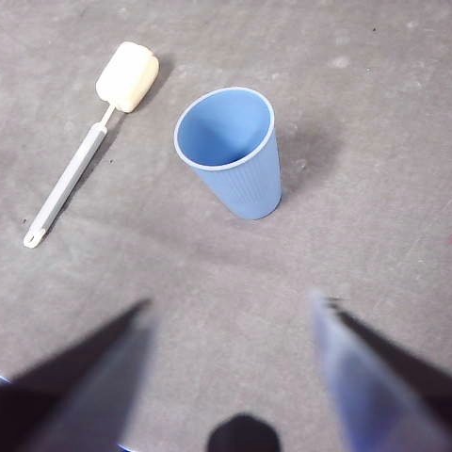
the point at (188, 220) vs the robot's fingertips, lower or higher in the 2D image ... higher
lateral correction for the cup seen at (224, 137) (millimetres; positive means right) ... -11
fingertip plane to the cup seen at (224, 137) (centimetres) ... 27.6
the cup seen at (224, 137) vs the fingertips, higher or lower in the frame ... higher
